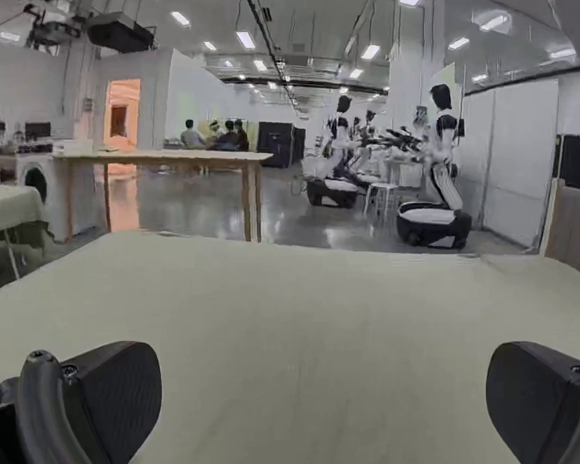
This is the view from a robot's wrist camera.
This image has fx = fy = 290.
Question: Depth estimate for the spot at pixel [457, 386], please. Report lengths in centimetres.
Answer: 42.1 centimetres.

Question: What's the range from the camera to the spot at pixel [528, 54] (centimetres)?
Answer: 513.7 centimetres.

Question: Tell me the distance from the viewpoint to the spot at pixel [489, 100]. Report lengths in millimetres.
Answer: 2726 millimetres.

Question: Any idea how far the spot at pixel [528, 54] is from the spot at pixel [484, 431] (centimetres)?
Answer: 950.1 centimetres.

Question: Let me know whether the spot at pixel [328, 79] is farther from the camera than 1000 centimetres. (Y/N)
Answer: N.

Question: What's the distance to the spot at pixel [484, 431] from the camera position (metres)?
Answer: 0.314 metres.

